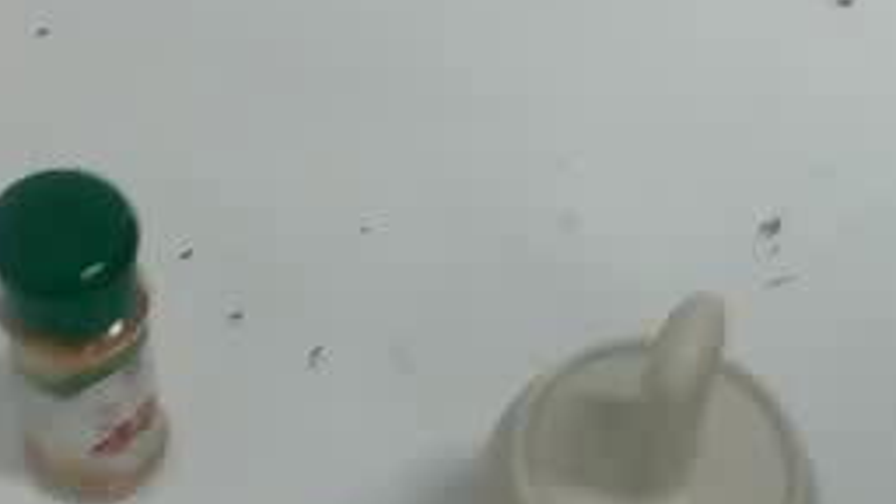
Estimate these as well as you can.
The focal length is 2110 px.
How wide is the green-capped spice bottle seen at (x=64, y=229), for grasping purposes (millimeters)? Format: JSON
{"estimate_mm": 31}

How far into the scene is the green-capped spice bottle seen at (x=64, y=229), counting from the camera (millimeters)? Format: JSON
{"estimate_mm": 491}

